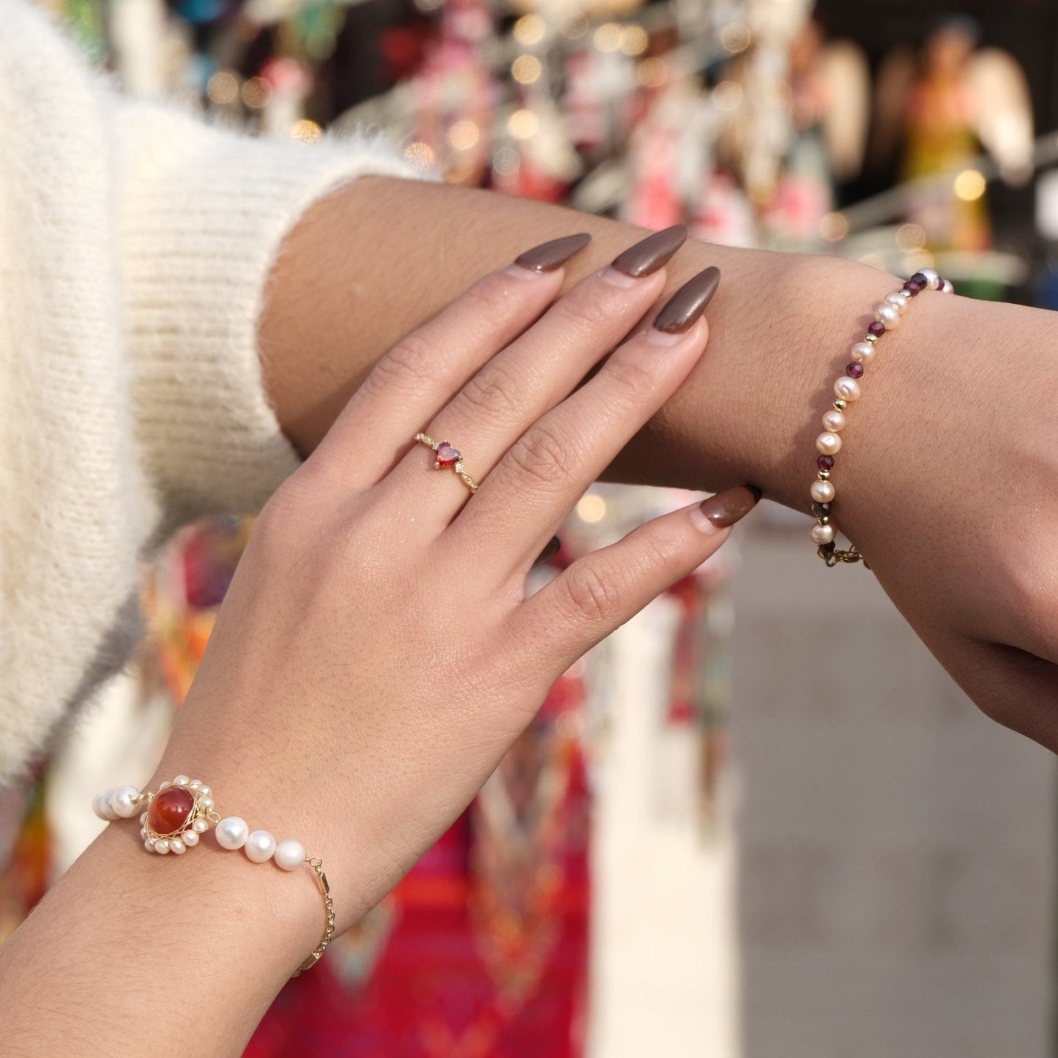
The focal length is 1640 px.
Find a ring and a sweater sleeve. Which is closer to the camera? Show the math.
Ring: at (447, 459), depth ≈ 35.9 cm
Sweater sleeve: at (213, 294), depth ≈ 40.2 cm
Compare the depths: 35.9 < 40.2
Closer to the camera: ring
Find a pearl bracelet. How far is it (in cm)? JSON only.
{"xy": [851, 395], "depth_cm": 36.6}
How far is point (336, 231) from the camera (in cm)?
41.1
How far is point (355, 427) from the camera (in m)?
0.368
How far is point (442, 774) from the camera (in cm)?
34.6
